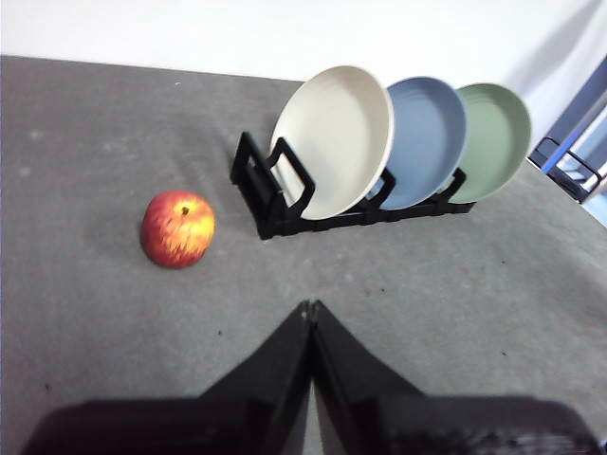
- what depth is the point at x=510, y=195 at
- It's 33.3 inches away.
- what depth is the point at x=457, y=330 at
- It's 21.0 inches away.
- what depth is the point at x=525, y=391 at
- It's 19.6 inches away.
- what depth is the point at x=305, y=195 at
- It's 20.8 inches away.
